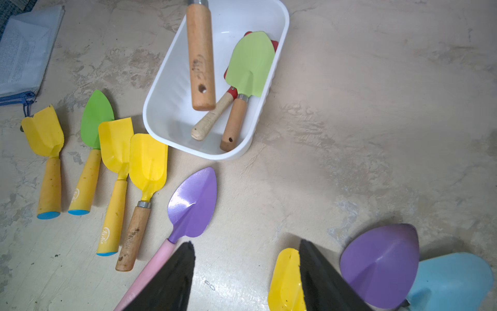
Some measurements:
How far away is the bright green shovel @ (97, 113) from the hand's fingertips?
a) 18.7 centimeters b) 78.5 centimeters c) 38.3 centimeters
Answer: c)
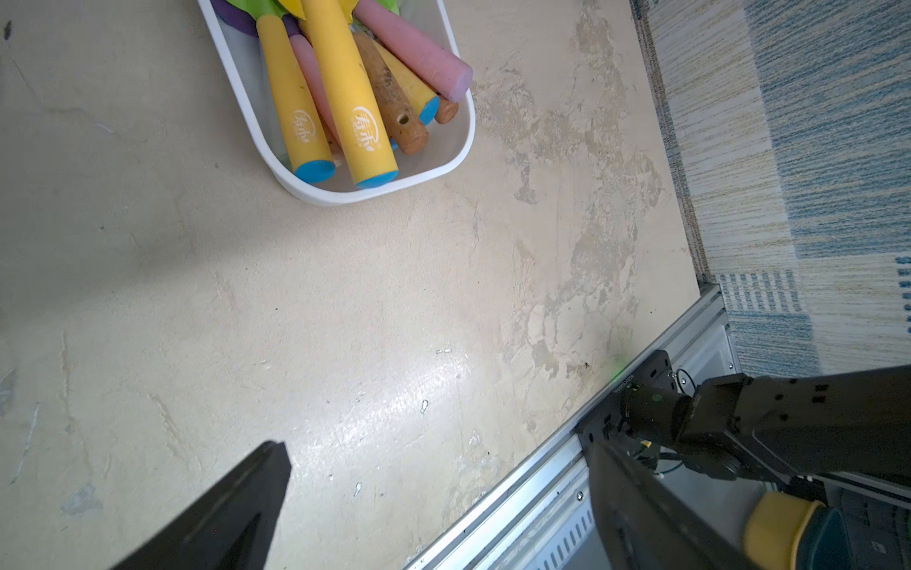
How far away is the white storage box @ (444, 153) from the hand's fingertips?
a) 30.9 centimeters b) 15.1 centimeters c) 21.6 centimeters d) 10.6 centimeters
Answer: c)
